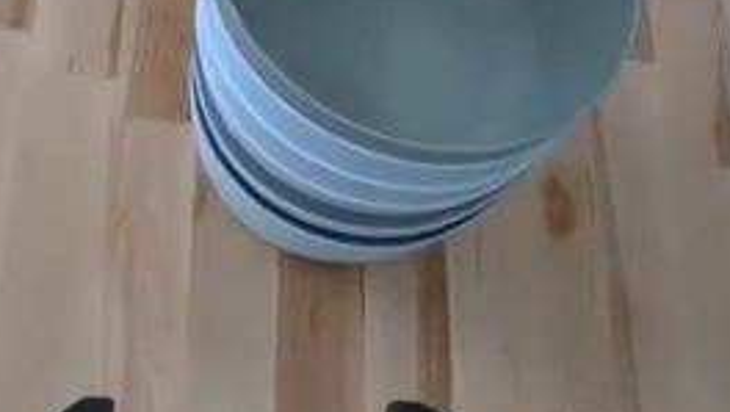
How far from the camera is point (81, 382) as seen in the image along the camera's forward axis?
396mm

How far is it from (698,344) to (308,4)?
0.282 meters

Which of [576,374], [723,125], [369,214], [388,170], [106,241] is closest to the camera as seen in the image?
[388,170]

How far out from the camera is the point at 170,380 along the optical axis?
16.14 inches

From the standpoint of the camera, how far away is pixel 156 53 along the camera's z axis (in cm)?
47.6

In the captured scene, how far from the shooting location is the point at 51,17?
0.466m

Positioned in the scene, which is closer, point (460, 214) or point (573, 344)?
point (460, 214)

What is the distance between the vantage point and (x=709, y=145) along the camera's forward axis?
56.1cm

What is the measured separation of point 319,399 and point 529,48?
182 mm

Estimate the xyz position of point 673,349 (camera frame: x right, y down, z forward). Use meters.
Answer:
(0.157, 0.076, 0.500)

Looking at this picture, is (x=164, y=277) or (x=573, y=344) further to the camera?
(x=573, y=344)

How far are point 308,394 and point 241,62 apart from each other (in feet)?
0.582

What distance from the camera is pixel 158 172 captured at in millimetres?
450

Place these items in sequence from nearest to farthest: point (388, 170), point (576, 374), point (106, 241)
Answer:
point (388, 170) → point (106, 241) → point (576, 374)

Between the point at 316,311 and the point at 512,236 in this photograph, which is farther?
the point at 512,236

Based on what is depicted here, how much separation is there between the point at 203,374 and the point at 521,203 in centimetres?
19.8

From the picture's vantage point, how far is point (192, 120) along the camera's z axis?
1.416ft

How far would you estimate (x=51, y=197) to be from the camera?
0.427 metres

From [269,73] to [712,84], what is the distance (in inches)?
13.95

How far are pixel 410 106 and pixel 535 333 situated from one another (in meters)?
0.162

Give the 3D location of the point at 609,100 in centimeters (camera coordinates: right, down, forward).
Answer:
(13.4, -5.8, 55.3)

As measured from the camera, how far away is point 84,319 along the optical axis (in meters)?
0.408

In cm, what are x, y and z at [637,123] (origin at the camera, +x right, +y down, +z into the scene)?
(14.9, -4.5, 55.2)
